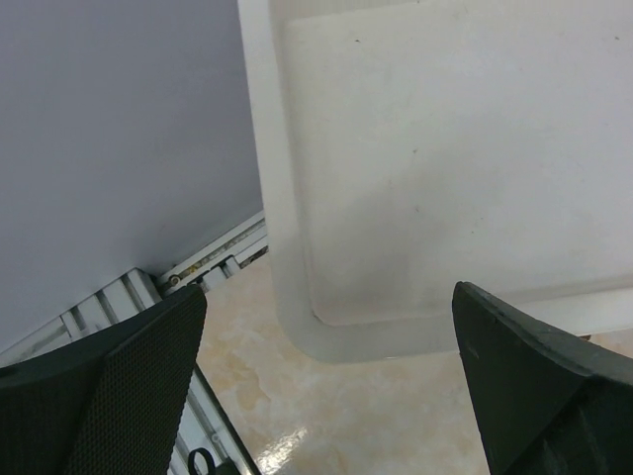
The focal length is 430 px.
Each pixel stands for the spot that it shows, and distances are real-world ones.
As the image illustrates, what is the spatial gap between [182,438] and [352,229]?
0.319 metres

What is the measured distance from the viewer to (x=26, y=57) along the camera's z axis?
0.666 feet

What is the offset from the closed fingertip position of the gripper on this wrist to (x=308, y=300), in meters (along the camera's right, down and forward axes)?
(-0.008, 0.007, 0.030)

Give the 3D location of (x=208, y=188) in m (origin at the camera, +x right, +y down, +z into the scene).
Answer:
(-0.101, -0.046, 0.402)

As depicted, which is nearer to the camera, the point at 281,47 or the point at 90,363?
the point at 90,363

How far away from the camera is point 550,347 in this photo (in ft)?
0.283

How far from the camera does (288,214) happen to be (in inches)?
7.21

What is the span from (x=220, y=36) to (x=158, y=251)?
0.258 meters

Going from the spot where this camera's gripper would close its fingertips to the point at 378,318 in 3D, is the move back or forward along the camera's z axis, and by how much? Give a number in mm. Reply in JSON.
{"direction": "forward", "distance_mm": 38}

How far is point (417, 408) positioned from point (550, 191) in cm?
27.2

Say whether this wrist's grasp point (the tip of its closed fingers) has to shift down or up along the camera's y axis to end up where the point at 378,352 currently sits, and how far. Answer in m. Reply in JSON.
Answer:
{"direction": "down", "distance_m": 0.028}

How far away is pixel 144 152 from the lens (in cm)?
31.0

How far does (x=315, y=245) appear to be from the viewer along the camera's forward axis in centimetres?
19.6

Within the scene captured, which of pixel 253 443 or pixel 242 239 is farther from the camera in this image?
pixel 242 239

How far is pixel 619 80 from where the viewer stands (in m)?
0.206

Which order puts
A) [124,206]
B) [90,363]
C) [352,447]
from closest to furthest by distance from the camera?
[90,363], [124,206], [352,447]

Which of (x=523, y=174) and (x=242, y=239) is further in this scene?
(x=242, y=239)

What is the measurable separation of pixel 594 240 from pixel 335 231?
4.65 inches

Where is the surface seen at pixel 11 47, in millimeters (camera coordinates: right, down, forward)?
(-138, -86, 196)

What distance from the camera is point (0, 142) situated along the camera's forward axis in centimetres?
23.3

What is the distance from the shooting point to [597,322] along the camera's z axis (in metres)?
0.176

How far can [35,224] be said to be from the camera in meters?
0.305

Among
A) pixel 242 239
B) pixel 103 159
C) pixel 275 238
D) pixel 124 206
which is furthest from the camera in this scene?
pixel 242 239

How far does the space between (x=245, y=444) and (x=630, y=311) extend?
343 mm

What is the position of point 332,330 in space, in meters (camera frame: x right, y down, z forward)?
(0.007, 0.039, 0.178)

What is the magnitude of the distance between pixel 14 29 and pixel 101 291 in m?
0.313

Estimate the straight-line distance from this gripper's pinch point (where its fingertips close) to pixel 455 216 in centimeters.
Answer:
8.2
